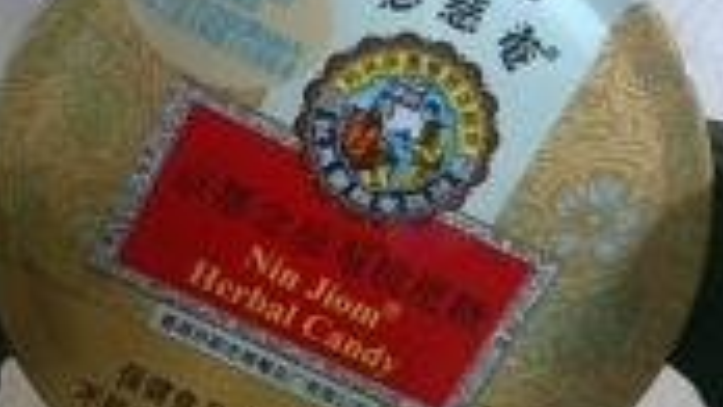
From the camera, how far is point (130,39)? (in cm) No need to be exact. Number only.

8

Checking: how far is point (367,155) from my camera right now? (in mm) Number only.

83

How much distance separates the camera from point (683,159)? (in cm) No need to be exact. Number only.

9

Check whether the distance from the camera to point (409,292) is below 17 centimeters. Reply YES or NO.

YES.

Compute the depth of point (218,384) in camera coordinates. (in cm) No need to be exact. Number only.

9

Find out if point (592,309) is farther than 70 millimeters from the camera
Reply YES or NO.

YES.

